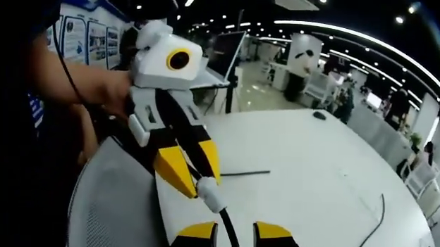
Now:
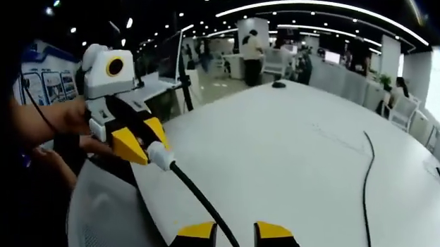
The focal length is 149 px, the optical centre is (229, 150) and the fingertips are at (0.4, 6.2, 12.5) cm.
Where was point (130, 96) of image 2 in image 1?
[186, 99]
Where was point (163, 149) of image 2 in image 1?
[216, 188]
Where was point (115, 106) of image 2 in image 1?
[166, 109]
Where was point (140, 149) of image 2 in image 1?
[191, 180]
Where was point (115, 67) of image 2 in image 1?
[178, 61]
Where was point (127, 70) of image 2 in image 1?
[191, 67]
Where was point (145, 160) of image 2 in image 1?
[193, 194]
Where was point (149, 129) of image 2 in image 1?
[204, 155]
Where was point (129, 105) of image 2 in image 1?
[184, 112]
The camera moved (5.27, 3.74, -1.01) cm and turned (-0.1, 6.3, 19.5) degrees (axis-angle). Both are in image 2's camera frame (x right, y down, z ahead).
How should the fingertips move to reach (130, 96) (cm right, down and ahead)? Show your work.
Match in image 1: (186, 99)
Lens distortion: too large to triangulate
Depth ≈ 17.8 cm
Right of the camera ≈ -14.8 cm
Down from the camera ≈ -8.2 cm
Offset = (right, down, depth) - fingertips = (-14.8, -8.2, 17.8) - (0.4, 6.2, 12.5) = (-15.2, -14.4, 5.3) cm
Between the fingers? no
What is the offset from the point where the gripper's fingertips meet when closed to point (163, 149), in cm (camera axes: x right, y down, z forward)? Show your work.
Match in image 1: (216, 188)
Lens distortion: too large to triangulate
Depth ≈ 13.6 cm
Right of the camera ≈ -6.4 cm
Down from the camera ≈ -0.1 cm
Offset = (right, down, depth) - fingertips = (-6.4, -0.1, 13.6) - (0.4, 6.2, 12.5) = (-6.8, -6.3, 1.1) cm
Between the fingers? no
